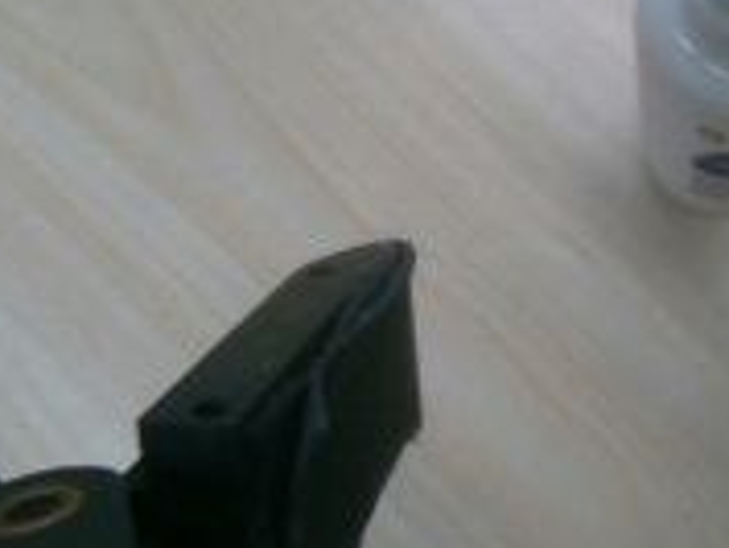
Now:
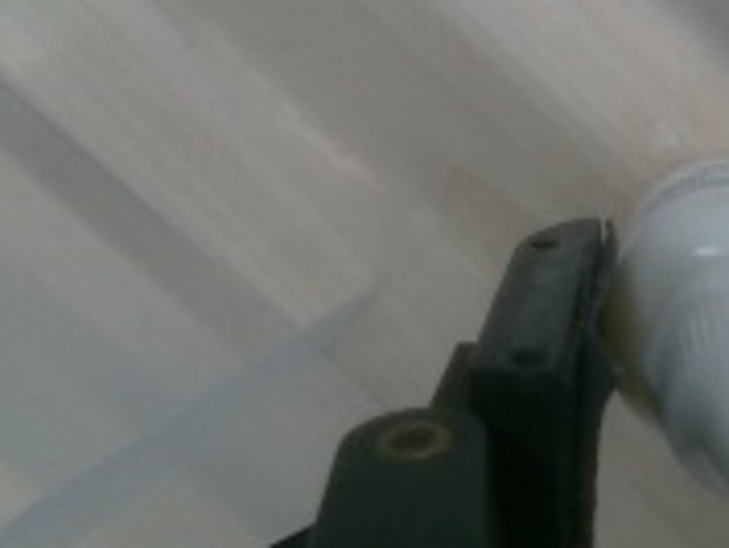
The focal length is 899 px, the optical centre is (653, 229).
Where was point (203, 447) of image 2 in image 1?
out of view
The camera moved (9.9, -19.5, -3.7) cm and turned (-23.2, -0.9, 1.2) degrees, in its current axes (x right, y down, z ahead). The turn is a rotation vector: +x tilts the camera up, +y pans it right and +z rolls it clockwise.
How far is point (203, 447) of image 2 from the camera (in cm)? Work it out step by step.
Same point in image 1: out of view, so can't triangulate
Estimated depth ≈ 16.5 cm
